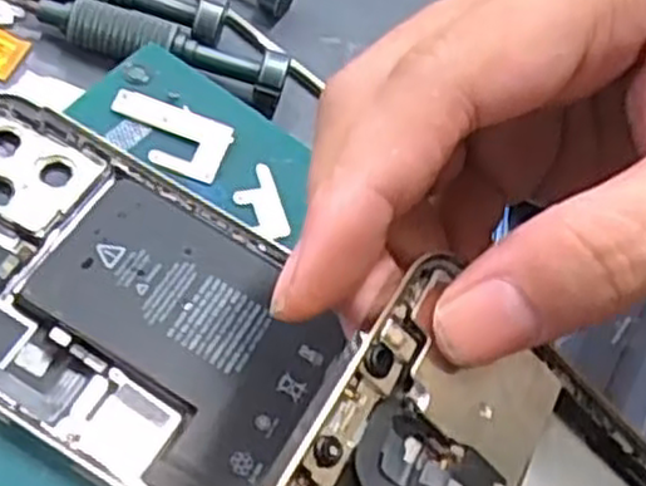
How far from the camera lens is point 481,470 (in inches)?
7.01

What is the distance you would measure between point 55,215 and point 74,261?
0.016 metres

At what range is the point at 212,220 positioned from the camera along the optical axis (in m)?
0.248

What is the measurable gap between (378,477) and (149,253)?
97 millimetres

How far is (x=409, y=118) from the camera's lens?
0.171 m

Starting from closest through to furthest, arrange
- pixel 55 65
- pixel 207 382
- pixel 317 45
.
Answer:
pixel 207 382 < pixel 55 65 < pixel 317 45

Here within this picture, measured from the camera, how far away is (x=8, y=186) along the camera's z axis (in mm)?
242

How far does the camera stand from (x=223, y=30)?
321mm

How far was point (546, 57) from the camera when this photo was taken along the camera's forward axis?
0.567 ft

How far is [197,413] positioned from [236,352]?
0.061ft

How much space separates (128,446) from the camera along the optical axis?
0.208 m

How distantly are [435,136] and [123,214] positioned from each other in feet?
0.332

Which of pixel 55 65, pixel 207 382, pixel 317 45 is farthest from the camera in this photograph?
pixel 317 45

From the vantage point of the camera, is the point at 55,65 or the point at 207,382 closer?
the point at 207,382

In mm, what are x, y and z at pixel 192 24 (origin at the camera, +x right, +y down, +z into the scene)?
(-44, -74, 307)

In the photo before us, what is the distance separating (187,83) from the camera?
28.0 centimetres

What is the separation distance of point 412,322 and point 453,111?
0.041m

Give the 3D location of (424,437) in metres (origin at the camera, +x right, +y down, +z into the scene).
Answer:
(0.019, 0.037, 0.177)

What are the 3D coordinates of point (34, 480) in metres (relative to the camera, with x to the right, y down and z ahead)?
(-0.065, 0.054, 0.205)

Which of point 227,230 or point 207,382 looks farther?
point 227,230

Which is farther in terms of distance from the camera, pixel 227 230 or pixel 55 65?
pixel 55 65

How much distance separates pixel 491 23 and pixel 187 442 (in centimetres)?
11.5

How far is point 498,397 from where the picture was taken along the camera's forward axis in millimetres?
185
